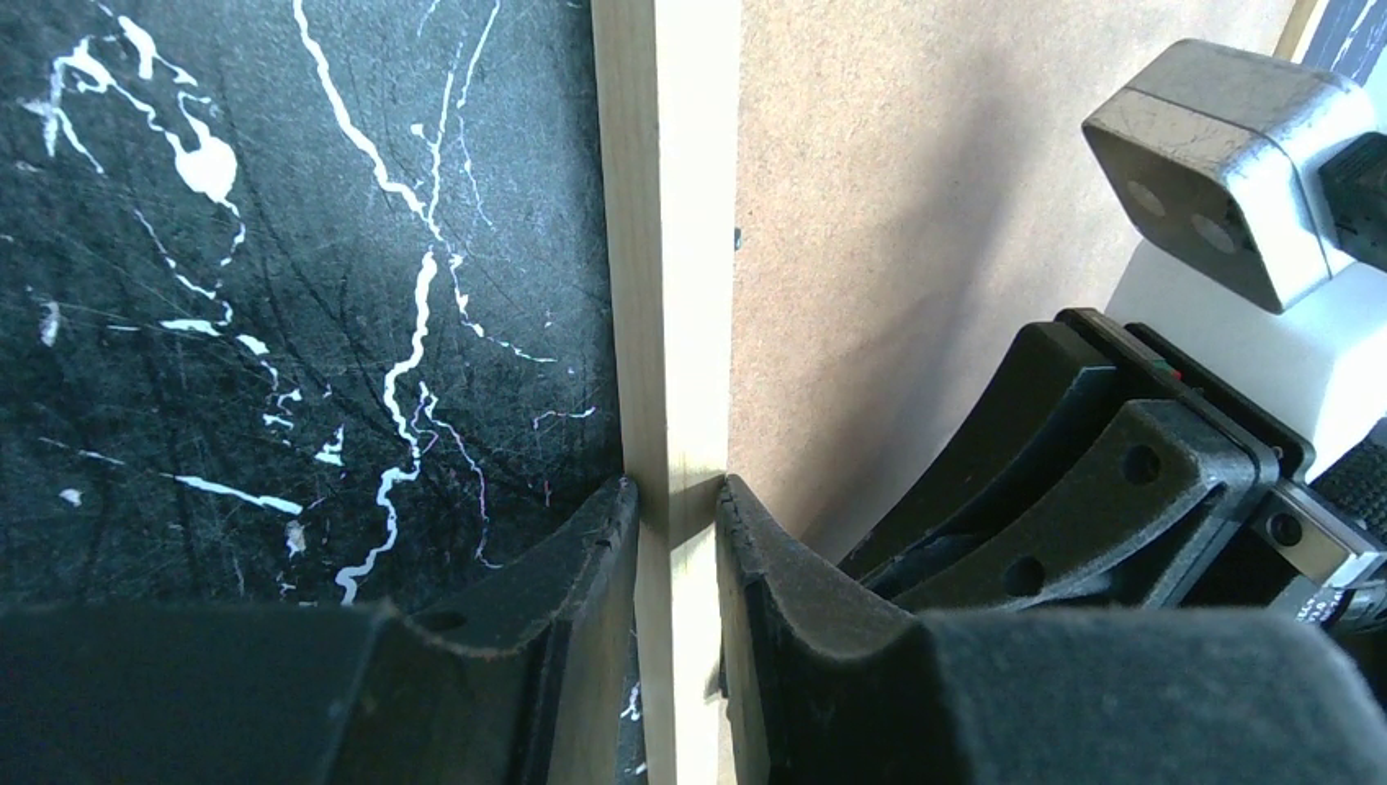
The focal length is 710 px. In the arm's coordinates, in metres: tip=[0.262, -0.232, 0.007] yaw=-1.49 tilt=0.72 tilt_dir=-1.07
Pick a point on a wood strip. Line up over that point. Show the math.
Wood strip: pixel (666, 41)
Where the gripper would land: (669, 484)
Error right in the image ≈ -0.002 m
Error up in the image ≈ 0.084 m
Image right, in the arm's axes = (cos(yaw), sin(yaw)) = (cos(-1.49), sin(-1.49)) = (0.081, -0.997)
Image up, in the arm's axes = (-sin(yaw), cos(yaw)) = (0.997, 0.081)
Move = error right * image right + error up * image up = -0.002 * (0.081, -0.997) + 0.084 * (0.997, 0.081) = (0.084, 0.009) m
Target = tip + move = (0.262, -0.232) + (0.084, 0.009) = (0.346, -0.223) m
Distance to move = sqrt(0.084^2 + 0.009^2) = 0.084 m
Lined up to begin with (within 0.02 m)? 0.084 >= 0.02, so no
